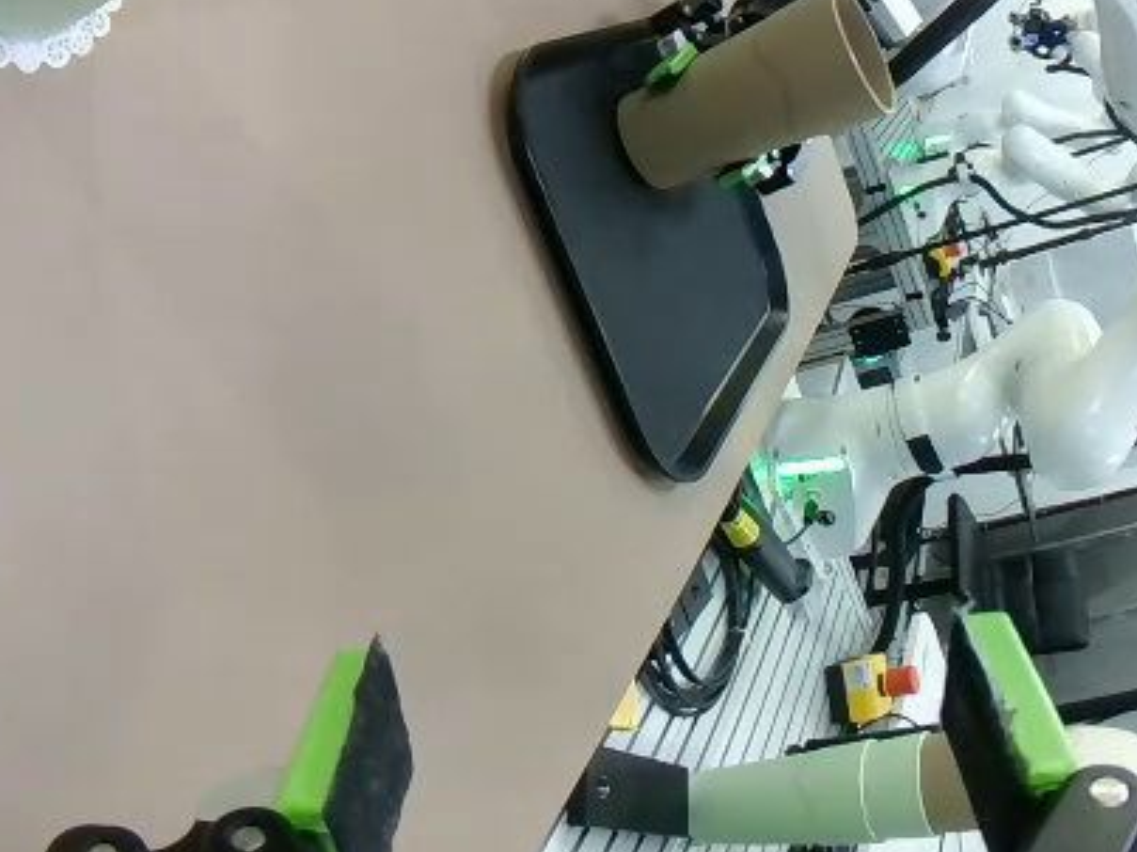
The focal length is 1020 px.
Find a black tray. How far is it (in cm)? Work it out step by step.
Pixel: (670, 272)
Endpoints: (578, 38), (734, 420)
Apparent size = sqrt((734 - 578)^2 + (420 - 38)^2) = 413 px
Physical size ≈ 27.8 cm
Depth = focal length * physical size / apparent size = 1020 * 27.8 / 413 = 68.7 cm
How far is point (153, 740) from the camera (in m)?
0.237
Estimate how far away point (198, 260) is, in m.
0.309
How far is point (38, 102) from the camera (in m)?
0.259
